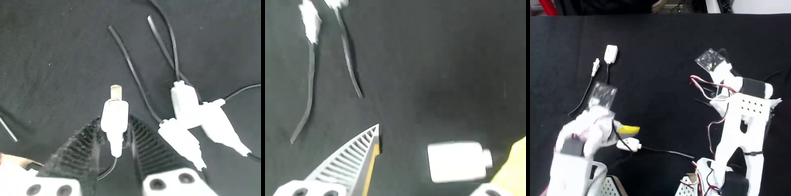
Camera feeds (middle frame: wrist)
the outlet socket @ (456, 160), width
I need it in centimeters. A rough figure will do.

4

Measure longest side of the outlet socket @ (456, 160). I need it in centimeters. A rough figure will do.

6

